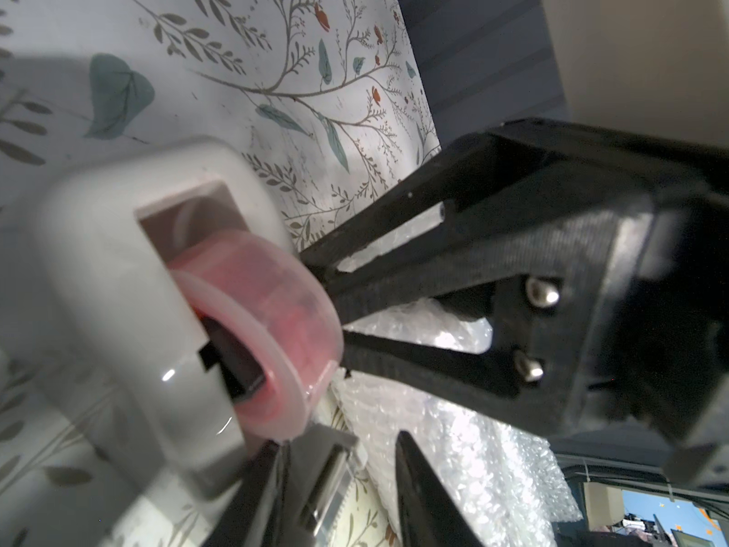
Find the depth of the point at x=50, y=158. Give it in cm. 7.8 centimeters
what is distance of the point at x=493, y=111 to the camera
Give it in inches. 17.4 inches
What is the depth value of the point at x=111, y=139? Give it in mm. 91 millimeters
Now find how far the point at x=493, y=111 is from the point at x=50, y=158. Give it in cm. 48.5 centimeters
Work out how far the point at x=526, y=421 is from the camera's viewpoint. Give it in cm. 8.0 centimeters
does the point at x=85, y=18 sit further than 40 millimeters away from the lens yes
